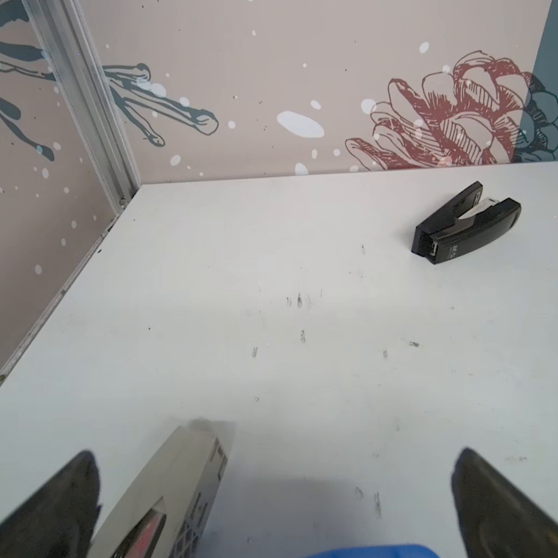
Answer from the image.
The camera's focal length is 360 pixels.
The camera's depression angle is 43°.
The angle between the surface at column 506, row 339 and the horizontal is 0°.
